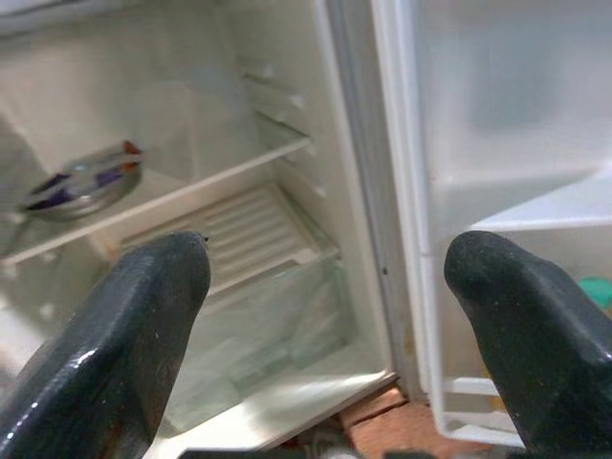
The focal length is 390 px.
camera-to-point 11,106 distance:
49.6 centimeters
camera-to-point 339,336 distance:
63.4 centimeters
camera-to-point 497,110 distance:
28.9 centimeters
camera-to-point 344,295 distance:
59.3 centimeters
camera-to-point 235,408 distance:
60.0 centimeters
